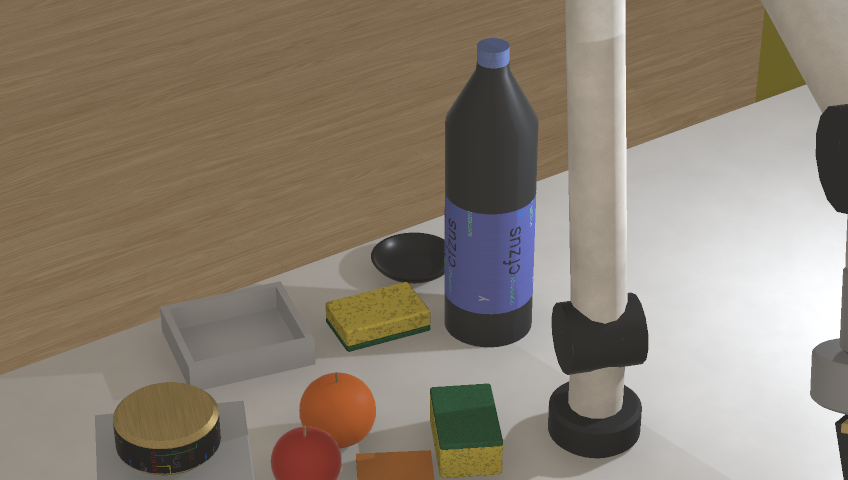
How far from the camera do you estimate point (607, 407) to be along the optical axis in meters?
1.793

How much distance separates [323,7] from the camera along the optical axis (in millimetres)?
4495

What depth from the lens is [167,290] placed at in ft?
11.609

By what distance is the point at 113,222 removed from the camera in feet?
12.236

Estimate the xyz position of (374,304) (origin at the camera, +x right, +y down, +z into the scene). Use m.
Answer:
(-0.049, 0.064, 1.969)

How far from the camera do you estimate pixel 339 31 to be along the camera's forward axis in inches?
172.98

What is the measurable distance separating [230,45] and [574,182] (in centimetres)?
271.4

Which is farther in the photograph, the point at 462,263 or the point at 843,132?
the point at 462,263

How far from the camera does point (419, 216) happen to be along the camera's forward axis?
147.46 inches

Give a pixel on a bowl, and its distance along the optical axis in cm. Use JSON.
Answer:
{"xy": [410, 257], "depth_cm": 207.9}

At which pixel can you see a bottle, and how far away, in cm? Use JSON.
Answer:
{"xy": [490, 204], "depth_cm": 186.0}

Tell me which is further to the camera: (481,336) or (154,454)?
(481,336)

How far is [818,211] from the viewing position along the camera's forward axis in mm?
2161

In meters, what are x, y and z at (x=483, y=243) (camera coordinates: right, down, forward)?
(0.057, 0.003, 1.885)

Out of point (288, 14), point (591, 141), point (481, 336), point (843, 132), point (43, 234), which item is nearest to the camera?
point (843, 132)

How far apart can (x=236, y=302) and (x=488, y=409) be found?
0.318m

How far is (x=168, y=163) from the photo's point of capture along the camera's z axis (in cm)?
391.2

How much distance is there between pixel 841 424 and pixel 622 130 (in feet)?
1.852

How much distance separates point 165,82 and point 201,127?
0.215m
